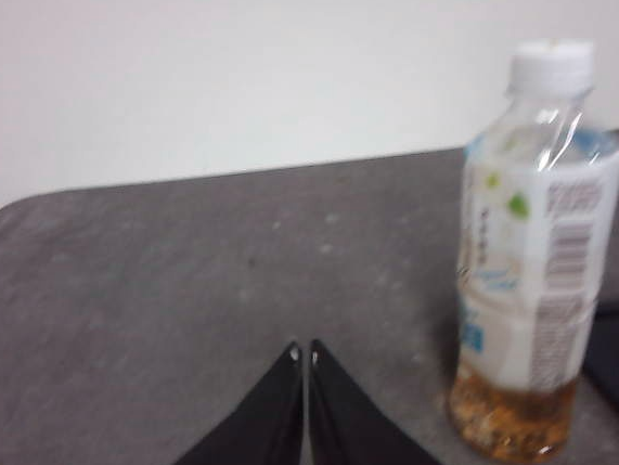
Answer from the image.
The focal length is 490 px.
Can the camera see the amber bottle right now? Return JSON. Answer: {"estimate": true}
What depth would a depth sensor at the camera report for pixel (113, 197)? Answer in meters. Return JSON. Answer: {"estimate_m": 0.668}
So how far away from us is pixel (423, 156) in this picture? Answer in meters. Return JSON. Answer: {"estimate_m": 0.712}
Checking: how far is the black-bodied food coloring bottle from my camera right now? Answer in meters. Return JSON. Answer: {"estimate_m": null}
